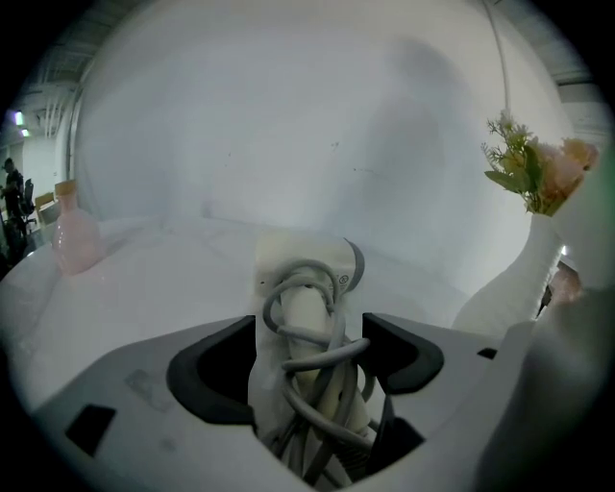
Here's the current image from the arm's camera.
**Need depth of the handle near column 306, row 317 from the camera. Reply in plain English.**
8 cm from the camera.

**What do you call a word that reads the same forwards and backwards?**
It's called a palindrome.

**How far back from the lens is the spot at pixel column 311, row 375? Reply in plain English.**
The camera is 6 cm from the spot at pixel column 311, row 375.

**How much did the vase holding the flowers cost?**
I can't tell what the vase cost from a photo.

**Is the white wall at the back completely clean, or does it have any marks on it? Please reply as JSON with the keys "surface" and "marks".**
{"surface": "white wall", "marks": "a few small dark specks"}

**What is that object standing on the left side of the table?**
It's a pink bottle with a brownish stopper.

